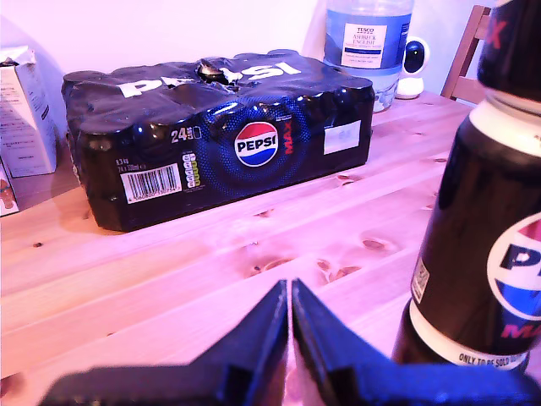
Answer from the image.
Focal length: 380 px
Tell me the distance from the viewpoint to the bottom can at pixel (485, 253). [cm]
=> 15.5
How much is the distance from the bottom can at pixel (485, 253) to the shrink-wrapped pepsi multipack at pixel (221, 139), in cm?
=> 33.8
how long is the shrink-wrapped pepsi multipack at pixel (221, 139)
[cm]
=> 38.4
